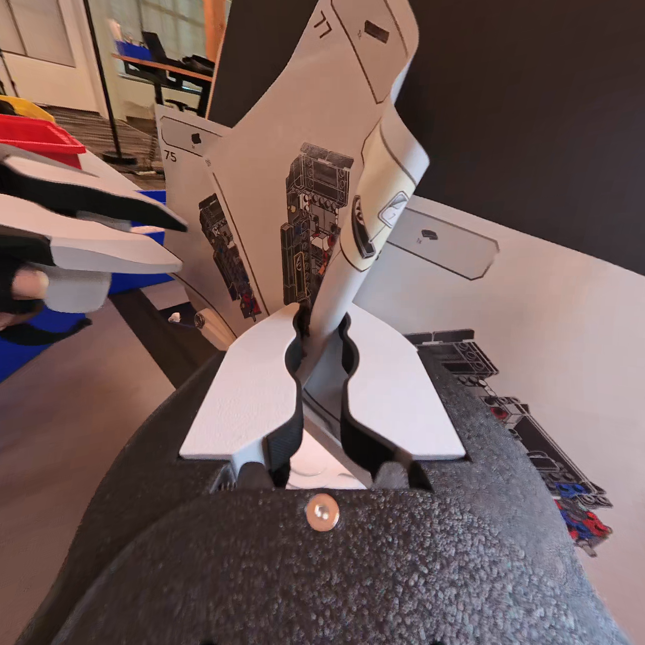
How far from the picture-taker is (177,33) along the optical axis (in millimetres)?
4590

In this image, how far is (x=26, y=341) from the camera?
185 millimetres

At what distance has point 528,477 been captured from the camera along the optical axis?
59mm

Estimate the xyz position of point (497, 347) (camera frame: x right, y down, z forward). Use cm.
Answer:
(7.3, 1.0, 11.3)

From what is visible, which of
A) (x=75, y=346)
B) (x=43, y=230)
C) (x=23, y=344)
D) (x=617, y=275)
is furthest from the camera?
(x=75, y=346)

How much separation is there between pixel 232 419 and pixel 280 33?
8.18 inches

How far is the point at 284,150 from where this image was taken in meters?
0.147

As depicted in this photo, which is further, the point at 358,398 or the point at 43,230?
the point at 43,230

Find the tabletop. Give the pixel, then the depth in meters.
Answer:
(70, 401), 0.301 meters

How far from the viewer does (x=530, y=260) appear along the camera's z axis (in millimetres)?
108

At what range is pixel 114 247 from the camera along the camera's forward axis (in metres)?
0.138

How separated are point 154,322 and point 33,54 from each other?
22.715 feet

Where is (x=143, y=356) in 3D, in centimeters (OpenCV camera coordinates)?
(-24.3, 4.6, 36.8)

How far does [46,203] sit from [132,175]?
388.6cm

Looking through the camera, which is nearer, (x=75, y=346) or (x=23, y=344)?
(x=23, y=344)

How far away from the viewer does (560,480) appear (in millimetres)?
108

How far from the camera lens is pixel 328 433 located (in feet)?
0.503

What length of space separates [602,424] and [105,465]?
14.43 inches
